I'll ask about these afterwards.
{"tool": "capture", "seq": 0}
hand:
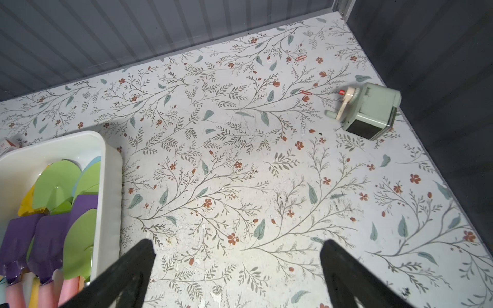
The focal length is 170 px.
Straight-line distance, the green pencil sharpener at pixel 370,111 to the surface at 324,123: 80 millimetres.
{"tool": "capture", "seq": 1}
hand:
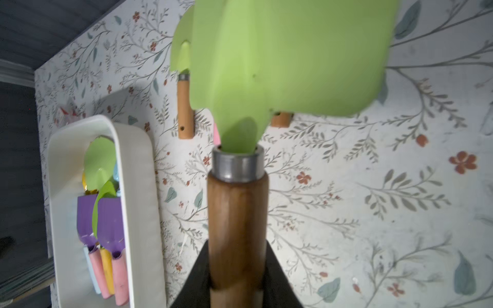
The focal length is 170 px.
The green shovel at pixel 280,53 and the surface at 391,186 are 184 millimetres apart.
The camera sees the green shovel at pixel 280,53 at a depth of 57 millimetres.
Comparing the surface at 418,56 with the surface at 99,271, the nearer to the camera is the surface at 418,56.
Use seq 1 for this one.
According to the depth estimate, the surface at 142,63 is 318 millimetres from the camera.
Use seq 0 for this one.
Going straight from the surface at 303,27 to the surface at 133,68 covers 473 millimetres.
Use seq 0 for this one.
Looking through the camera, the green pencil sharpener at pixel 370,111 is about 294 millimetres away.
